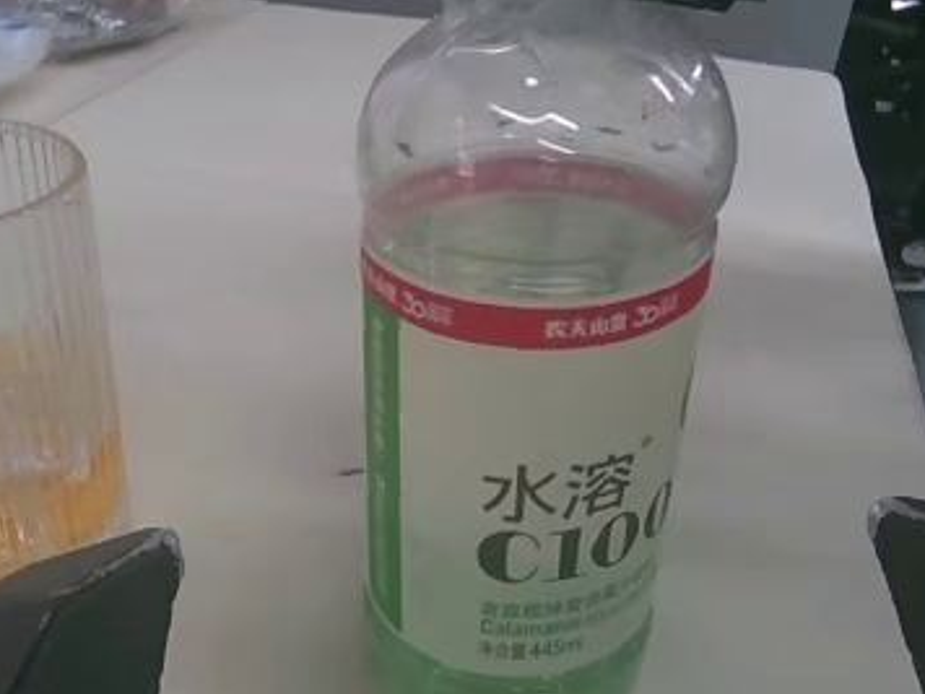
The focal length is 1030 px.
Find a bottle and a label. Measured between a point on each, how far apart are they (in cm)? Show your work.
Bottle: pixel (546, 141), depth ≈ 15.2 cm
Label: pixel (523, 422), depth ≈ 17.1 cm
Gap across the image ≈ 4.1 cm
Depth gap = 17.1 - 15.2 = 1.9 cm
Distance = √(gap across the image² + depth gap²) = √(4.1² + 1.9²) = 4.5 cm
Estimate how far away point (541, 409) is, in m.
0.169
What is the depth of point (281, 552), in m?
0.256
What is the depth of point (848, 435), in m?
0.308
